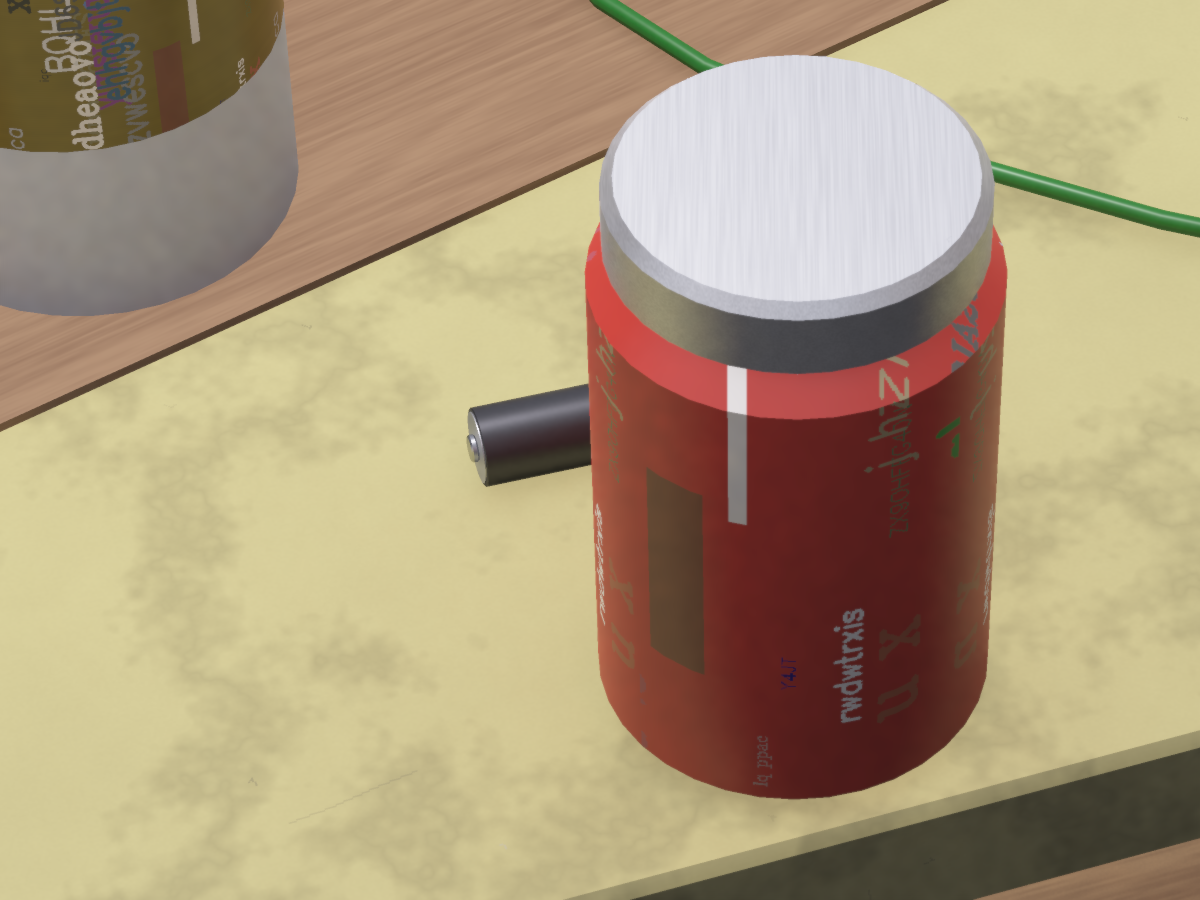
* **depth at the surface at (570,46) (cm):** 91.1
* **viewer distance to the jar near (794,424) (cm):** 70.7
* **camera distance difference the surface at (1006,395) vs the surface at (727,217) (cm):** 13.3
